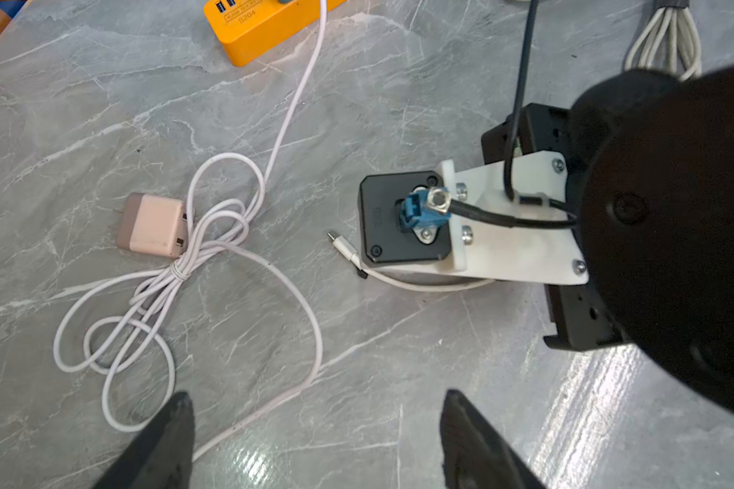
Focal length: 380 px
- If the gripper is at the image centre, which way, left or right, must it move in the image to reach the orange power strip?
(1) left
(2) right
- 1
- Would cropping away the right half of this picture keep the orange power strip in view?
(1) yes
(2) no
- 1
